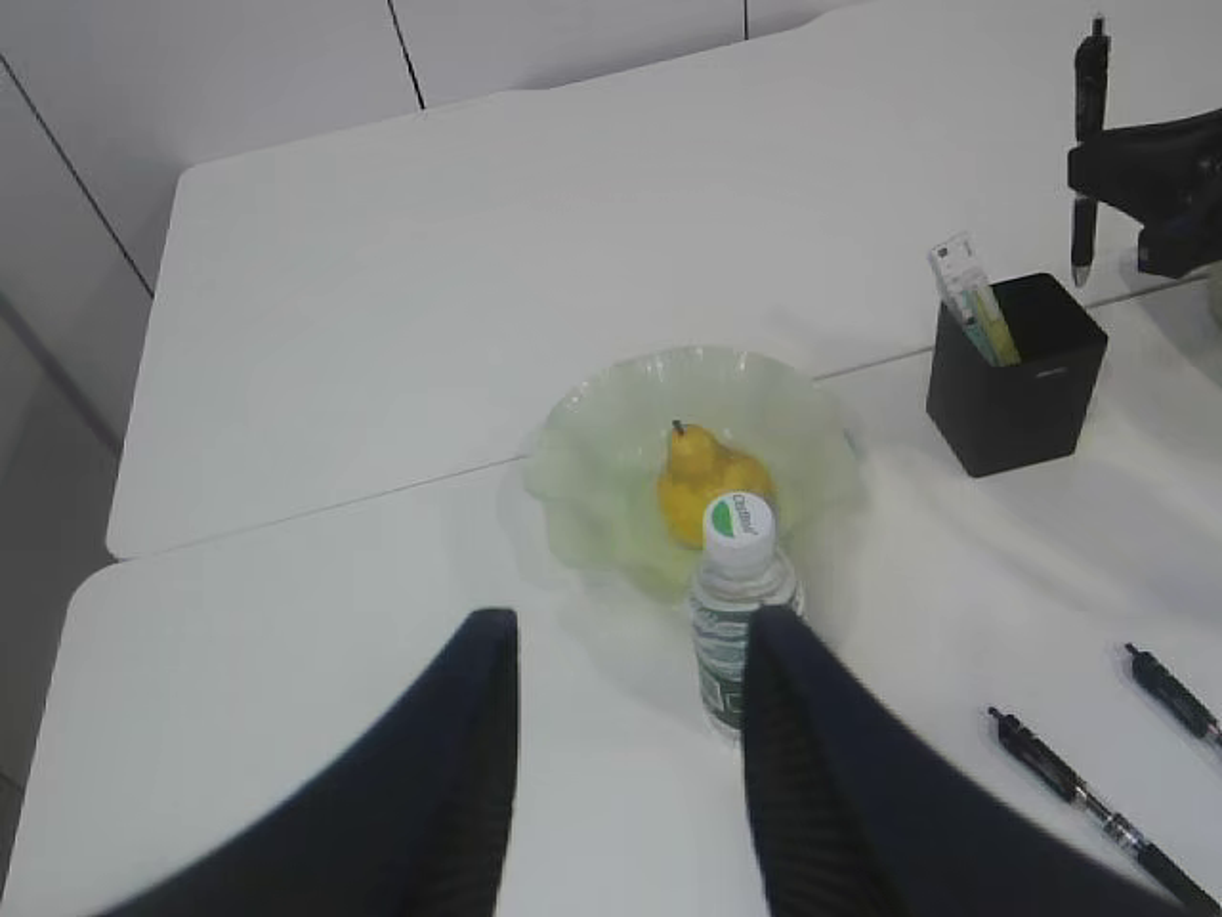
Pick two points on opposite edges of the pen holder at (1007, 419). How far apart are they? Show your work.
Actual size ~ 11.7 cm
Edge pixels: (928, 394), (1103, 352)
Size in the image = sqrt((1103 - 928)**2 + (394 - 352)**2) = 180 px
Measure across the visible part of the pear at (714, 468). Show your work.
Actual size ~ 6.2 cm
Edge pixels: (659, 499), (745, 452)
Size in the image = sqrt((745 - 659)**2 + (499 - 452)**2) = 98 px
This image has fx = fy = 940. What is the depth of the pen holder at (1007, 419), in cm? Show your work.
Distance = focal length * actual size / size in the image = 940 * 11.7 / 180 = 61.1 cm
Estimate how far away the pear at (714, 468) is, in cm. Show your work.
Distance = focal length * actual size / size in the image = 940 * 6.2 / 98 = 59.5 cm
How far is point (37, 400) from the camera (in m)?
1.226
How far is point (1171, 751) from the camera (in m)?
0.491
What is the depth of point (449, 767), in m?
0.081
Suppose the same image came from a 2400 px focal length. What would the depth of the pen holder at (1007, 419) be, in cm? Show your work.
Distance = focal length * actual size / size in the image = 2400 * 11.7 / 180 = 156.0 cm
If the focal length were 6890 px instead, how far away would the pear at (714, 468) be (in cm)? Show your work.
Distance = focal length * actual size / size in the image = 6890 * 6.2 / 98 = 435.9 cm
